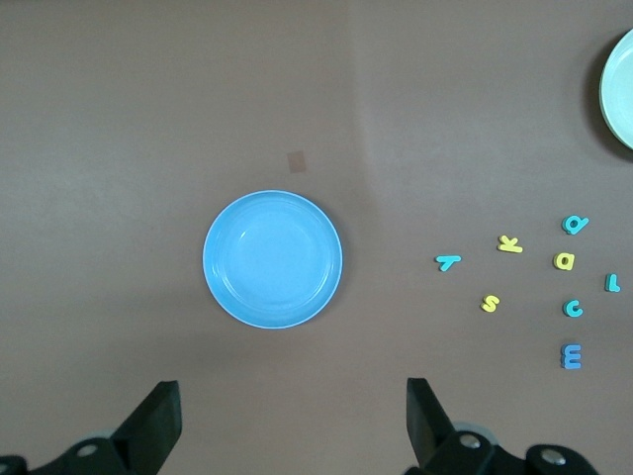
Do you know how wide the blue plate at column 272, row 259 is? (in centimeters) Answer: Approximately 19.9 centimeters.
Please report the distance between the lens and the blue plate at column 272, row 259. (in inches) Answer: The camera is 22.2 inches from the blue plate at column 272, row 259.
